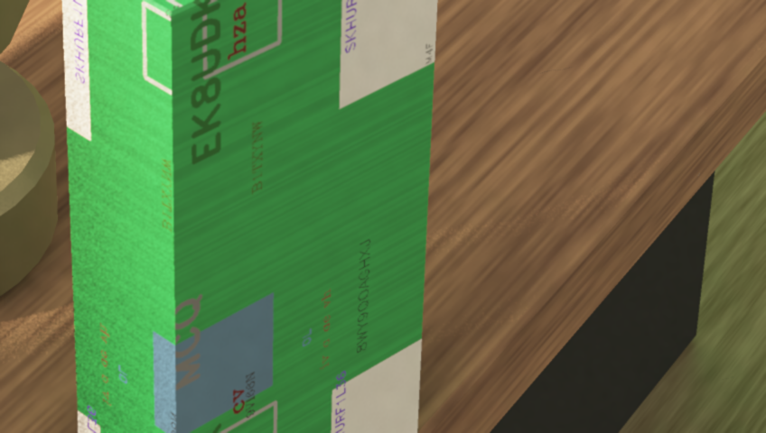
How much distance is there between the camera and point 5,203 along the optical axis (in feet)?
2.69

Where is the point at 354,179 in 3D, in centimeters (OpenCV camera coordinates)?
(-0.7, -0.9, 71.9)

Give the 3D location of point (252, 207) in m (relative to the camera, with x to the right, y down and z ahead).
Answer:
(-0.031, -0.002, 0.694)

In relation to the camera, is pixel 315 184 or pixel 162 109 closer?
pixel 162 109

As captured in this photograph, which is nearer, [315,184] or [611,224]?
[315,184]

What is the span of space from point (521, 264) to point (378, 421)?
0.10 metres

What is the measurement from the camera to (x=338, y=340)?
29.27 inches

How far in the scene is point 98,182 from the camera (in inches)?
27.24

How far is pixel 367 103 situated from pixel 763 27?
303mm

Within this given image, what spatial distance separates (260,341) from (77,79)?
0.09 meters

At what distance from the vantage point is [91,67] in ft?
2.21

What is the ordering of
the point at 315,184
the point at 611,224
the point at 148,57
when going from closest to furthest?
the point at 148,57 → the point at 315,184 → the point at 611,224

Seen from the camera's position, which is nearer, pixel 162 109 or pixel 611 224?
pixel 162 109

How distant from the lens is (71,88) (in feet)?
2.25

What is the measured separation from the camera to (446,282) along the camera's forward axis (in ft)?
2.79

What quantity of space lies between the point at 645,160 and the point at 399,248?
0.18 metres

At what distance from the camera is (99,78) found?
2.212 ft

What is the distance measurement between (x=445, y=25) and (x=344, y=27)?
28.6 cm

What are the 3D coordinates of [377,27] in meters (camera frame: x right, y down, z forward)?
(-0.001, -0.046, 0.700)

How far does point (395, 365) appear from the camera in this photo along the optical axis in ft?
2.52

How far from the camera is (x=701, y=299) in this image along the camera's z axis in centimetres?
242.0

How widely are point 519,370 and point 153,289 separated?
0.594 ft

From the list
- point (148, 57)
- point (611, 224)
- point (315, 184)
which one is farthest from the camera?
point (611, 224)
